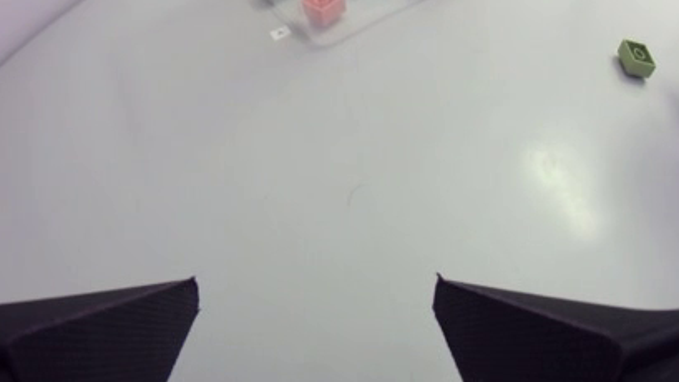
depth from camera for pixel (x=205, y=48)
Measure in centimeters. 35.1 cm
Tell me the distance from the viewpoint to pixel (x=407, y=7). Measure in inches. 13.4 in
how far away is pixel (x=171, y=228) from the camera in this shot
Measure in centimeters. 26.6 cm
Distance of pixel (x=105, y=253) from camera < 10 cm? no
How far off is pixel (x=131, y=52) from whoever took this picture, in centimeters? 37.2 cm
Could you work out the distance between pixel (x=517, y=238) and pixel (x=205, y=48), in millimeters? 334 mm
